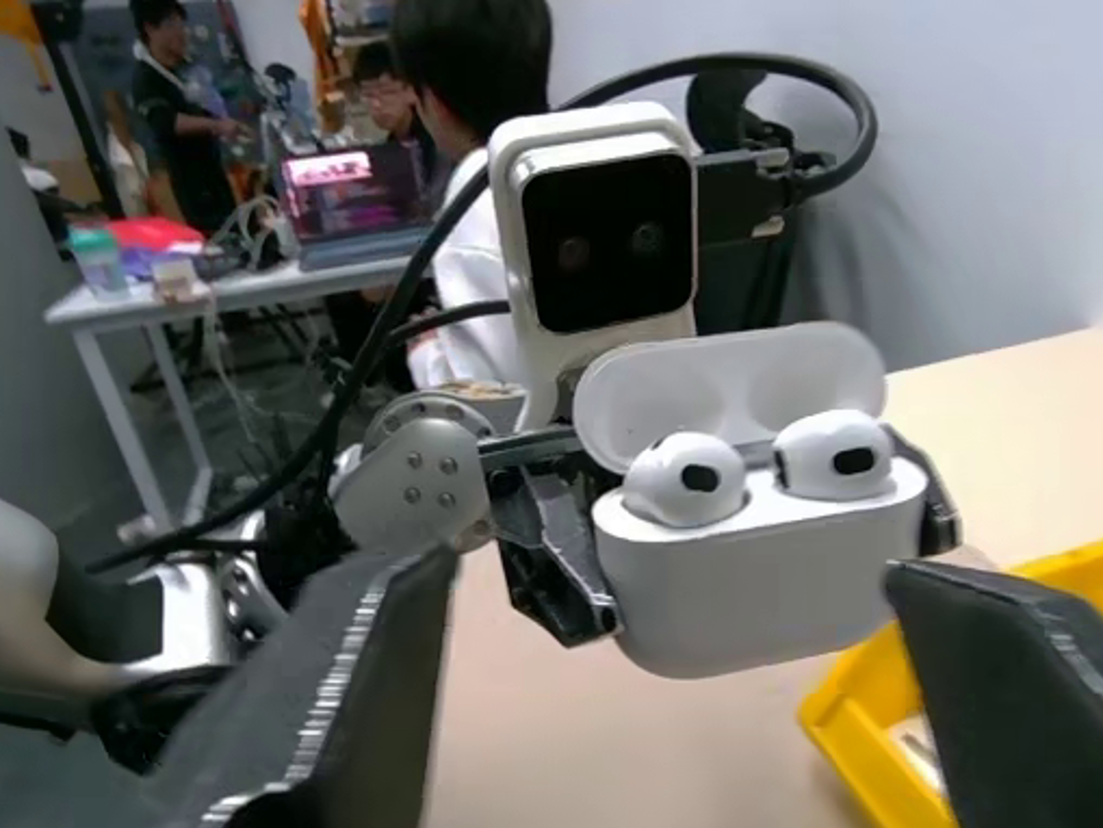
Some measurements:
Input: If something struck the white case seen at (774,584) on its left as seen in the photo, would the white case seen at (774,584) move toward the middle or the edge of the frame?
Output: the edge
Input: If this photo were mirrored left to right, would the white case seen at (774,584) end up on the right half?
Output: no
